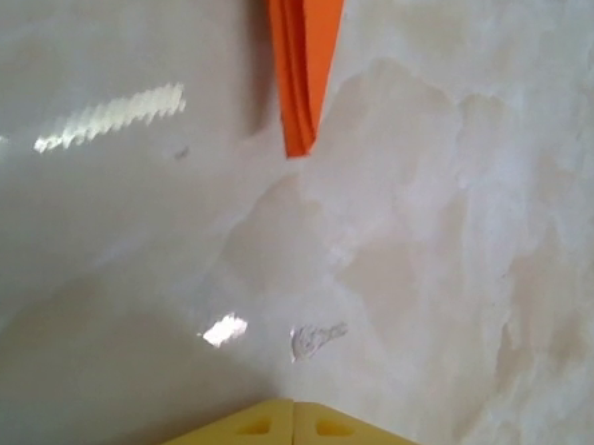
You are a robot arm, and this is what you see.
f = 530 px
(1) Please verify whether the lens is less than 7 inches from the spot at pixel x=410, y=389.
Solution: yep
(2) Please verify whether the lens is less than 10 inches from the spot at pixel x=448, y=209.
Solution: yep
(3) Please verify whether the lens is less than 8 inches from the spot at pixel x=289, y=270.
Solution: yep
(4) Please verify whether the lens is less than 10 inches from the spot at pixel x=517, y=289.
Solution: yep
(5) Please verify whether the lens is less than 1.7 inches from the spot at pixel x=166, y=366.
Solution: nope
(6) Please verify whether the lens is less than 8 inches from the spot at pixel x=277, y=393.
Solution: yep
